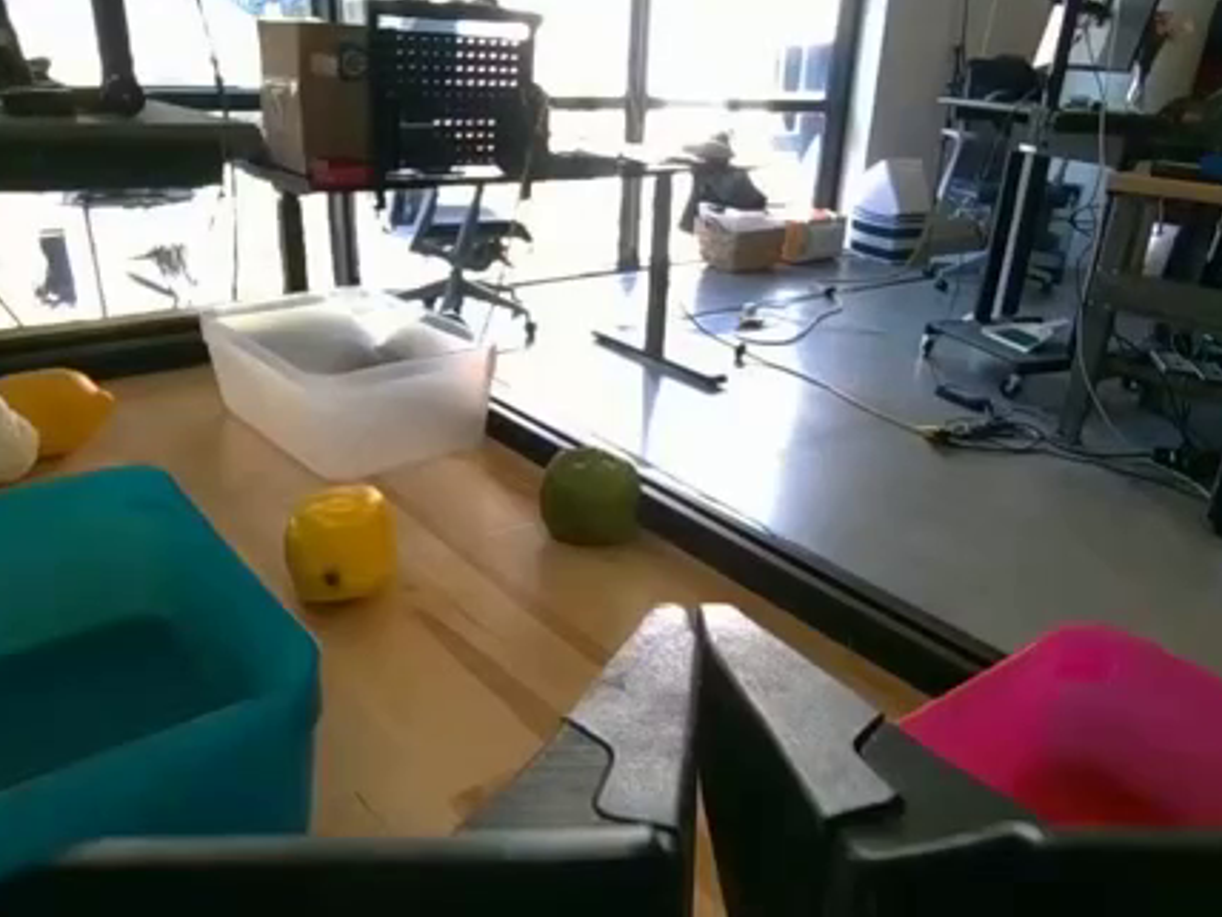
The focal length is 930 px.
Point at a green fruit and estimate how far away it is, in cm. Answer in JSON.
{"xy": [586, 492], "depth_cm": 46.2}
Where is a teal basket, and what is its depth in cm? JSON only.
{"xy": [41, 664], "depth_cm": 35.9}
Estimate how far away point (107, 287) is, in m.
3.426
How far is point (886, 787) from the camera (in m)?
0.063
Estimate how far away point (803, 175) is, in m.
5.283
